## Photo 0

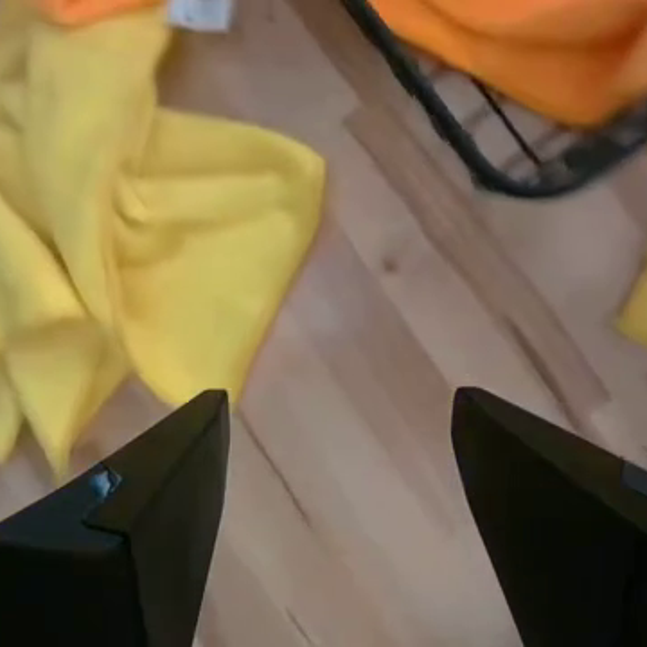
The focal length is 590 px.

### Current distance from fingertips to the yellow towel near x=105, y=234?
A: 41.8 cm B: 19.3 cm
B

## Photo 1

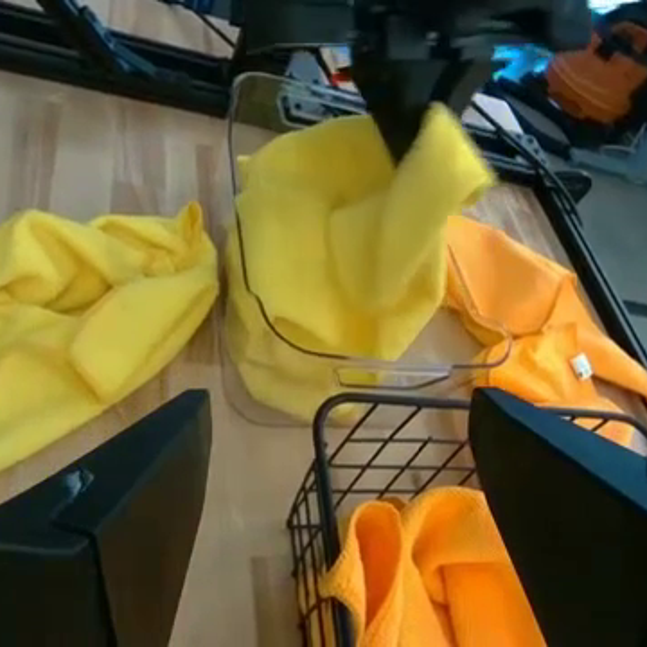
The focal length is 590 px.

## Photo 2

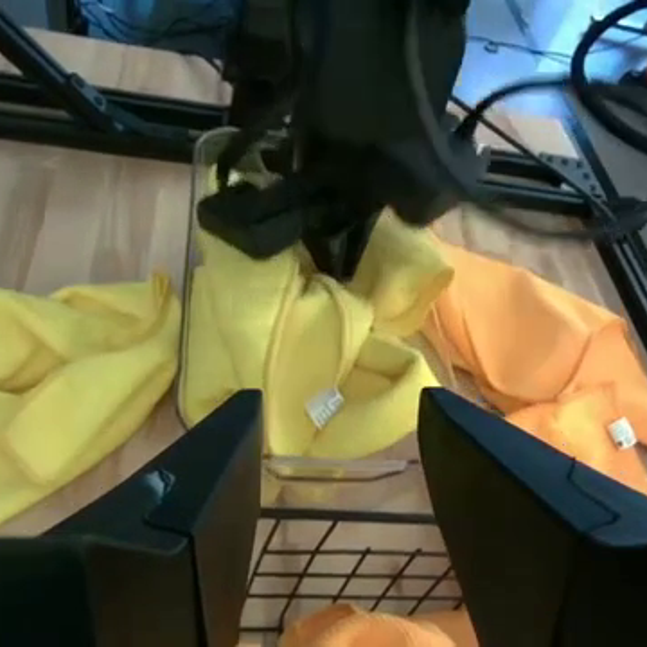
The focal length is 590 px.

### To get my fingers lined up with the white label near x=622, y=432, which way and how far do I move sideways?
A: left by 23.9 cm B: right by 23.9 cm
B

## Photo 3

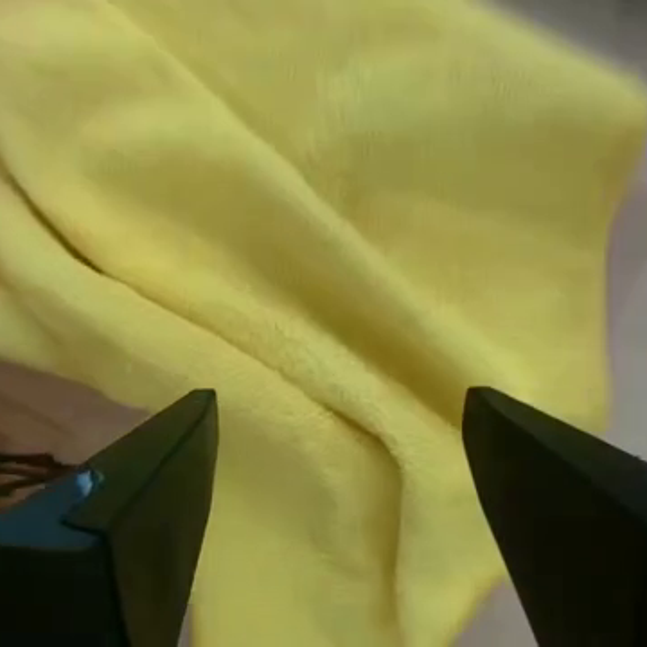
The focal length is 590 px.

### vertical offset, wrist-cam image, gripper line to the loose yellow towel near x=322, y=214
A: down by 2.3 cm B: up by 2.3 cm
B

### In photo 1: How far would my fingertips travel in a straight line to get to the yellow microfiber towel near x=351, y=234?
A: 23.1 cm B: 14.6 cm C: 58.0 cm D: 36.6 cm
A

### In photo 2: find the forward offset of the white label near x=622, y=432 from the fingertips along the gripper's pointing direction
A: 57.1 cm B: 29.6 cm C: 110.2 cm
B

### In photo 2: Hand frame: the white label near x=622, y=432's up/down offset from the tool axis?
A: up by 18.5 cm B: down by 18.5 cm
B

